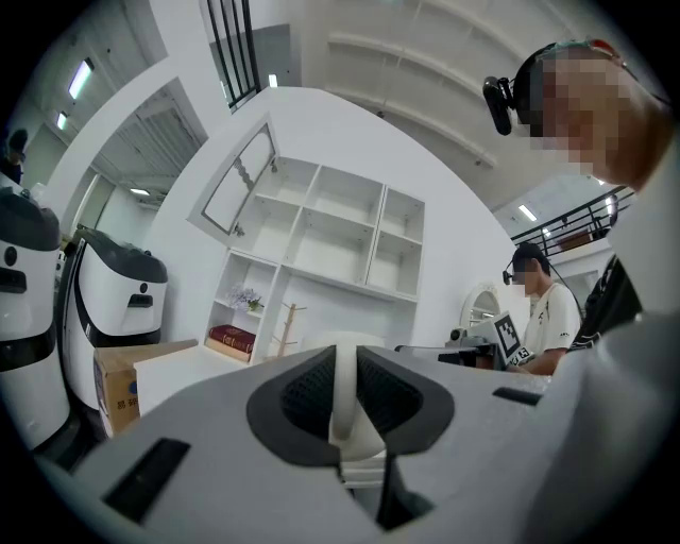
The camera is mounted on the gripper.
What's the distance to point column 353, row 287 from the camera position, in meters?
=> approximately 0.79 meters
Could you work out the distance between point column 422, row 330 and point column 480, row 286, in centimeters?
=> approximately 65 centimeters
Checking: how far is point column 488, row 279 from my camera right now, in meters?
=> approximately 1.12 meters
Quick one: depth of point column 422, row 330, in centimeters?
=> approximately 95 centimeters
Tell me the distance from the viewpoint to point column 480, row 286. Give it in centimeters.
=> approximately 104 centimeters
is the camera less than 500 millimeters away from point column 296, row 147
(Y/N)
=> N
